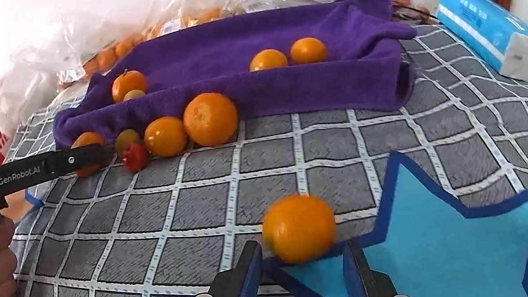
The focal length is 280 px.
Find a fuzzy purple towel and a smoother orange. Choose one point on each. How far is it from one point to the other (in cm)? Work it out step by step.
Fuzzy purple towel: at (365, 73), depth ≈ 18.8 cm
Smoother orange: at (298, 225), depth ≈ 11.4 cm
Offset across the image ≈ 10.8 cm
Depth offset = 18.8 - 11.4 = 7.4 cm
Straight-line distance = √(offset across the image² + depth offset²) = √(10.8² + 7.4²) = 13.1 cm
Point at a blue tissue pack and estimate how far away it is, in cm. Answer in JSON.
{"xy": [516, 51], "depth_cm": 19.2}
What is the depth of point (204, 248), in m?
0.137
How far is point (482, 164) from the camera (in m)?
0.144
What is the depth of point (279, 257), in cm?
11.9
